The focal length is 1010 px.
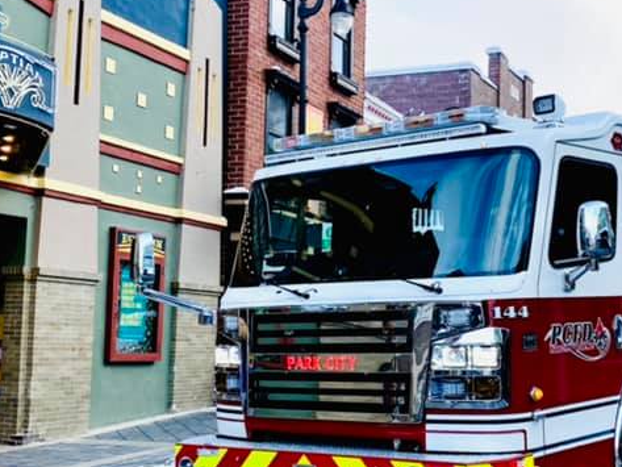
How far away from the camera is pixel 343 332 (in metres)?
5.85

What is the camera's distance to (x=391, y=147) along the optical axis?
6.39 meters

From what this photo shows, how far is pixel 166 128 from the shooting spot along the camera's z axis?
15532 millimetres

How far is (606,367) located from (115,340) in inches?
362

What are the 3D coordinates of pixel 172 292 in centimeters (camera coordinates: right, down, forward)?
(-207, 89, 1553)

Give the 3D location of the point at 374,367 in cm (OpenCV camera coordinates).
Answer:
(36, 75, 569)

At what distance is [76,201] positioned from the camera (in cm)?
1338

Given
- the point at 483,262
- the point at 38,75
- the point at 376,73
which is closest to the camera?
the point at 483,262

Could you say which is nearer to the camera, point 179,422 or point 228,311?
point 228,311

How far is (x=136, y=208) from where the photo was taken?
48.1 feet

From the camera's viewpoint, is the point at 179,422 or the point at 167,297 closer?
the point at 167,297

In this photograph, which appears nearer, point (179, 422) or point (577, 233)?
point (577, 233)

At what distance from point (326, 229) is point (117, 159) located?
855 cm

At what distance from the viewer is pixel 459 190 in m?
5.86

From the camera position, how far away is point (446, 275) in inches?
222

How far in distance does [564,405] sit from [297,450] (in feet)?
5.07

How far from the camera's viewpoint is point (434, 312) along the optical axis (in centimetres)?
550

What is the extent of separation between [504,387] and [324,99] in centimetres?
1529

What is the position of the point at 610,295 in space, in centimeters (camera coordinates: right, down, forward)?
(186, 39, 618)

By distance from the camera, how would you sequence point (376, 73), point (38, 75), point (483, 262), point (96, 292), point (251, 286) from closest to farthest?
point (483, 262)
point (251, 286)
point (38, 75)
point (96, 292)
point (376, 73)

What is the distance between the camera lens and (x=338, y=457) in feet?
18.4

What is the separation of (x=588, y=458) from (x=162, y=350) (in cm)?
1023

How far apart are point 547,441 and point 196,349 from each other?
10.9 m
